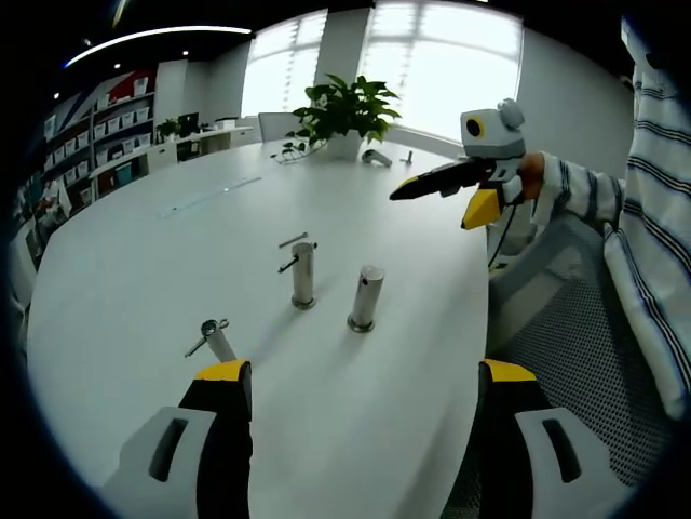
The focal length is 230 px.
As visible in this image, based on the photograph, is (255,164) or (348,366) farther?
(255,164)

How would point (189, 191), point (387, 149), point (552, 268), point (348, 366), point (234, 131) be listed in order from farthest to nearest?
point (234, 131) → point (387, 149) → point (189, 191) → point (552, 268) → point (348, 366)

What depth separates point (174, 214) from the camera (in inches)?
13.26

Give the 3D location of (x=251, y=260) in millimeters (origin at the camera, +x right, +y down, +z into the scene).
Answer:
(-139, -7, 267)

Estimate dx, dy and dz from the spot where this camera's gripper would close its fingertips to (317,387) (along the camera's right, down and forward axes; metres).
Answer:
(-0.037, 0.037, 0.043)

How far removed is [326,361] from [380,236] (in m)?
0.230

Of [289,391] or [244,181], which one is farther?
[244,181]

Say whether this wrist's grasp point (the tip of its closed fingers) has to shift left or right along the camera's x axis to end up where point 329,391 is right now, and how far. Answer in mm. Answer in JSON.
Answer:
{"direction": "left", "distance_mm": 27}

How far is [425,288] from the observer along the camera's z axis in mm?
275

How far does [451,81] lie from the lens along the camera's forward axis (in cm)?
160.1

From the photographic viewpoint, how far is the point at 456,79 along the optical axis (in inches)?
61.69

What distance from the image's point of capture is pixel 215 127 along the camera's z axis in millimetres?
2507

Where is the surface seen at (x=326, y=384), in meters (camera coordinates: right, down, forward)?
(-0.027, 0.094, 0.162)

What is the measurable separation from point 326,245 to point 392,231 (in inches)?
4.85

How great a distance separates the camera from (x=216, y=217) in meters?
0.342

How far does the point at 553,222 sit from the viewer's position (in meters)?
0.221

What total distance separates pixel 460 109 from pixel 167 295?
2520 mm

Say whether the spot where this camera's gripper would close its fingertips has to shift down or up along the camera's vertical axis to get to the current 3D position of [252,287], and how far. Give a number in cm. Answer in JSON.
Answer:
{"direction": "up", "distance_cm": 3.4}

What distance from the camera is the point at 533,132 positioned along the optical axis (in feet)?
4.771

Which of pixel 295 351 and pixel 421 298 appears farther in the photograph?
pixel 421 298

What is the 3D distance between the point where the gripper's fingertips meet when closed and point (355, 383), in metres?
0.063

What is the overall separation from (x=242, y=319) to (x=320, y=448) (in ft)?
0.450

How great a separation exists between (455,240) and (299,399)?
36.1 centimetres

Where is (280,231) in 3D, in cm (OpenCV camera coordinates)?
(-12.2, -5.0, 33.0)

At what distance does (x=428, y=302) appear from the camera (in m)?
0.255

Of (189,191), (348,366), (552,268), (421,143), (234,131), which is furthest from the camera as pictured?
(234,131)

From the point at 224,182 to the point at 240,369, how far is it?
0.575 m
